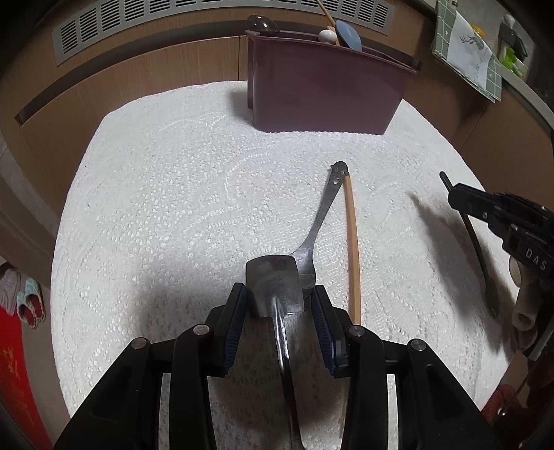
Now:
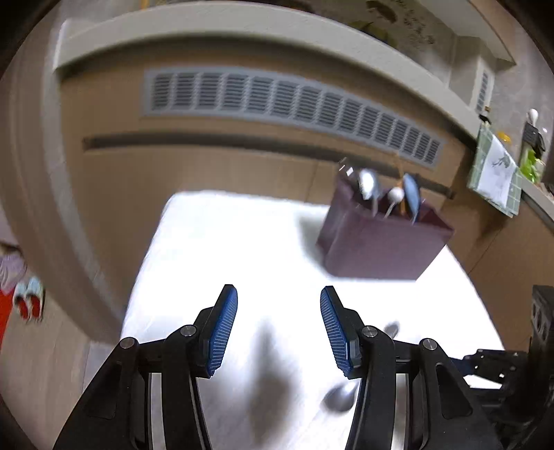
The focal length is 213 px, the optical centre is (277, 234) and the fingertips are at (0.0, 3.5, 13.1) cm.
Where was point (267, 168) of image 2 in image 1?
[186, 57]
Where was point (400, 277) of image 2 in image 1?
[357, 131]
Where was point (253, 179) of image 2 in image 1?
[174, 72]
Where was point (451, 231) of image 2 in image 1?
[405, 73]
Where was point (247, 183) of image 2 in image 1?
[169, 81]
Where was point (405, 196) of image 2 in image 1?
[339, 35]
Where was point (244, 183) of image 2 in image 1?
[166, 81]
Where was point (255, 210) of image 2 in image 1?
[178, 99]
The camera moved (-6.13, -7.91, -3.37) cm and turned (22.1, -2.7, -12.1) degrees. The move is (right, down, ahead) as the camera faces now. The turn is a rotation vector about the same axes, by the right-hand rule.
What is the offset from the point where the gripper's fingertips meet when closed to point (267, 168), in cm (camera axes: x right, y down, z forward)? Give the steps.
Match in image 1: (186, 57)
Lens distortion: too large to triangulate
Depth ≈ 34.7 cm
Right of the camera ≈ -1.7 cm
Down from the camera ≈ -11.1 cm
Offset = (right, down, depth) − fingertips = (-1.7, -11.1, 34.7) − (0.0, 3.5, 13.1) = (-1.7, -14.6, 21.6) cm
Is that point where the fingertips would close? no
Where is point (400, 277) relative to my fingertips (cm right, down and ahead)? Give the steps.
Match in image 1: (357, 131)
Lens distortion: too large to triangulate
Depth ≈ 27.8 cm
Right of the camera ≈ 18.5 cm
Down from the camera ≈ 6.6 cm
Offset = (right, down, depth) − fingertips = (18.5, 6.6, 27.8) − (0.0, 3.5, 13.1) = (18.5, 3.1, 14.7) cm
Is that point where the fingertips would close? no
